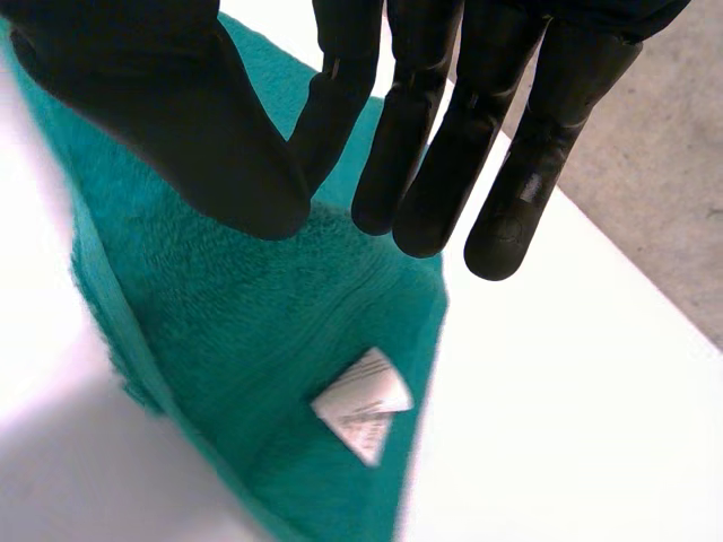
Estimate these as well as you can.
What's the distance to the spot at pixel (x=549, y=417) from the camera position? 32.5 centimetres
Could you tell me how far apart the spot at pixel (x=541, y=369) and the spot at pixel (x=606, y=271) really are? 23.7 centimetres
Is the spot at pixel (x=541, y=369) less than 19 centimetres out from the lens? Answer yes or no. no
